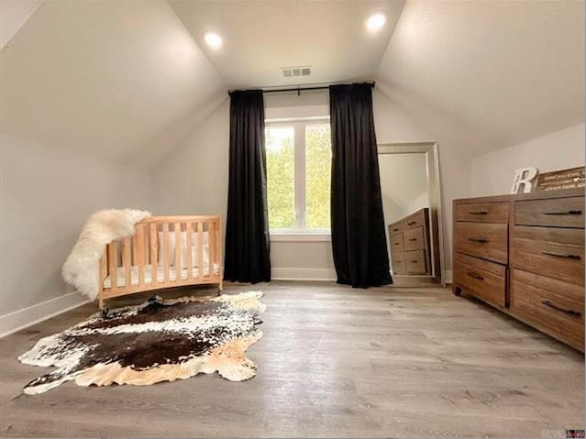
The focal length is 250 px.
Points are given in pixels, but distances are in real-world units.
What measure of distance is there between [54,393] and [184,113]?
265 centimetres

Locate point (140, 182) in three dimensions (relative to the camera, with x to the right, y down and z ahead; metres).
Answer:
(-1.91, -0.46, 3.16)

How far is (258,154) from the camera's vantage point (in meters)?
3.00

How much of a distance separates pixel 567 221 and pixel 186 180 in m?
3.52

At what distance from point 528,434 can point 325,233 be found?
2304 millimetres

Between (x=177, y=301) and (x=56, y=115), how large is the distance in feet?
5.85

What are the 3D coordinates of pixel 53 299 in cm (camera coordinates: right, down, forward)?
(-202, 67, 213)

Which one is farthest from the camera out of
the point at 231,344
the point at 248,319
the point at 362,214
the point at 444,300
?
the point at 362,214

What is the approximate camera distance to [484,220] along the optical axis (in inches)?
81.9

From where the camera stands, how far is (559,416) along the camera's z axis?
1024mm

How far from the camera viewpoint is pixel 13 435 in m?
0.97

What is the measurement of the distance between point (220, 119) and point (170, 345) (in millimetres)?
2626

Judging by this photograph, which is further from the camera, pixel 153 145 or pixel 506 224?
pixel 153 145

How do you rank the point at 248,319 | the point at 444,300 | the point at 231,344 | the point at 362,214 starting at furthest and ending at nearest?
the point at 362,214
the point at 444,300
the point at 248,319
the point at 231,344

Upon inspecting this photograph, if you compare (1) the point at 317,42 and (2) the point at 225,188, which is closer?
(1) the point at 317,42

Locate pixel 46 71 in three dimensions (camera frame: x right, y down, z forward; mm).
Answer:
(-1616, -968, 1652)

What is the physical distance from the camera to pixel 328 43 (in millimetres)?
2272

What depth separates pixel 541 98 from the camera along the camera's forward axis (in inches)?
69.5

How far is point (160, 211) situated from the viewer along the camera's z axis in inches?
131

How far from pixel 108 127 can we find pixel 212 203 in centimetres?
130

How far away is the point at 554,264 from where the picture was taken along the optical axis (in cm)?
149

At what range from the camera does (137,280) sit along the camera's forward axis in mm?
2186
